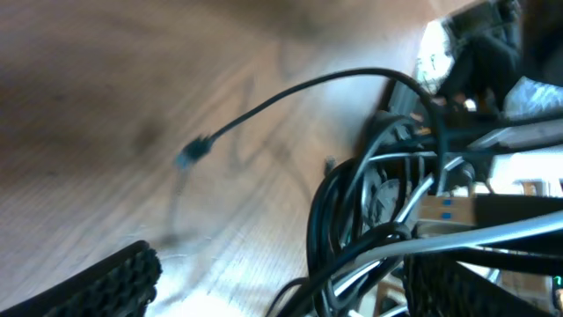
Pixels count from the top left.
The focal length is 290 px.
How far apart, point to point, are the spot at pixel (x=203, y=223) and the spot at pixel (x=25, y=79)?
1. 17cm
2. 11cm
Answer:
1
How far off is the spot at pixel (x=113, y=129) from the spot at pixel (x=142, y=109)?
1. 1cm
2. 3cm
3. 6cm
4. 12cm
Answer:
2
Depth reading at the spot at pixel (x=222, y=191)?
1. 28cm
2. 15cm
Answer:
1
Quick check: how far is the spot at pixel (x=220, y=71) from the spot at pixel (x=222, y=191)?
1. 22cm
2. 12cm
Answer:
2
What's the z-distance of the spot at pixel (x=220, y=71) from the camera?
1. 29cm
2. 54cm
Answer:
1
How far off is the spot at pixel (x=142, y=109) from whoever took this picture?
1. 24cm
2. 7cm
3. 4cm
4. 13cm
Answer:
1
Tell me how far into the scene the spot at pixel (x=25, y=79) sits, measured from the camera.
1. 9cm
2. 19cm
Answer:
2
